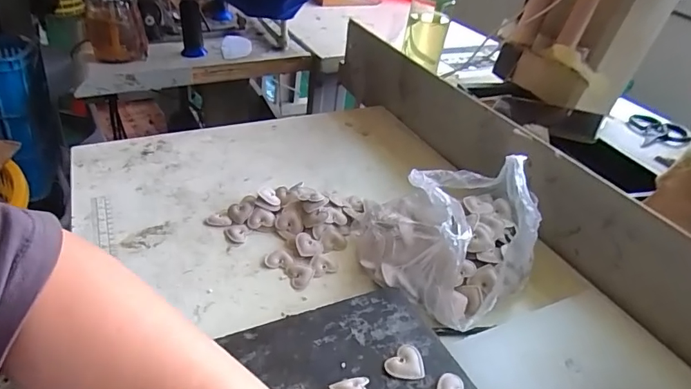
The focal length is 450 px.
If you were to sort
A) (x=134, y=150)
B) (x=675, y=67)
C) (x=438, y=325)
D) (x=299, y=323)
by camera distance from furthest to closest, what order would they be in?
(x=675, y=67)
(x=134, y=150)
(x=438, y=325)
(x=299, y=323)

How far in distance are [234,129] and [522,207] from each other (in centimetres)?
48.6

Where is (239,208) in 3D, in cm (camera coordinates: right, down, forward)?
(-13.4, 1.8, 55.6)

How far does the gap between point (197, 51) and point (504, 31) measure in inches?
25.47

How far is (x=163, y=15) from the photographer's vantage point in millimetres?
1162

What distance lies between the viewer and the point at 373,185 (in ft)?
2.12

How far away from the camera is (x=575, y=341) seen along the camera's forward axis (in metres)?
0.44

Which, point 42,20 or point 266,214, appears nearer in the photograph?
point 266,214

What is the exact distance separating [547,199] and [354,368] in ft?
1.12

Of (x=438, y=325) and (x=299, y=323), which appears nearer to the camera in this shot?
(x=299, y=323)

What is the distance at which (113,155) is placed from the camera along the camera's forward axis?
645 mm

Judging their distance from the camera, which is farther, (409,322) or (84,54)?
(84,54)

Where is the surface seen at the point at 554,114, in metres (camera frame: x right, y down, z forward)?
(0.345, -0.133, 0.796)

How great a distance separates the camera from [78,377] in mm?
213

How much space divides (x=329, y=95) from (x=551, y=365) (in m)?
1.15

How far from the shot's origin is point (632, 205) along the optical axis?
50.1 cm

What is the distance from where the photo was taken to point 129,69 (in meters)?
0.92

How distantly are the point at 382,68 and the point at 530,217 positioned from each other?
0.48 meters

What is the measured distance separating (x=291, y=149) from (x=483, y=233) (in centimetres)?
33.1

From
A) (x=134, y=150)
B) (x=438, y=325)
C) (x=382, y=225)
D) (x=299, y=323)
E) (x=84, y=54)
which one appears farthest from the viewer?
(x=84, y=54)

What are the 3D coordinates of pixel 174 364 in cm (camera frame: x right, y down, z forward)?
(-8.9, 8.8, 22.8)

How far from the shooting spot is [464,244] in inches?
15.48

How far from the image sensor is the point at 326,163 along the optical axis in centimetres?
69.8
